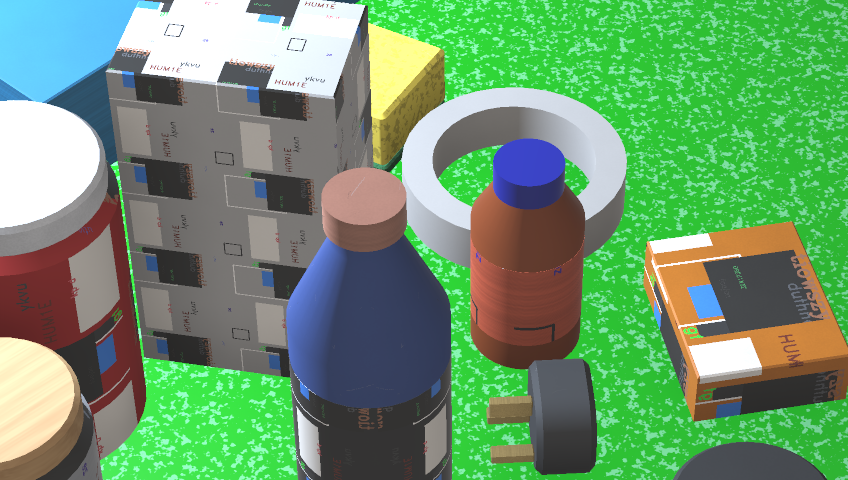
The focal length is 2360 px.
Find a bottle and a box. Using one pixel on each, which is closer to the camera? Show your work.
Bottle: at (370, 344), depth ~ 84.6 cm
Box: at (233, 164), depth ~ 94.8 cm
Compare the depths: 84.6 < 94.8
Answer: bottle
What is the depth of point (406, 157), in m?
1.10
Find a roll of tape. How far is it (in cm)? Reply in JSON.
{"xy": [497, 127], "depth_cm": 113.2}
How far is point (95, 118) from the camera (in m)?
1.11
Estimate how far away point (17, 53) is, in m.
1.10
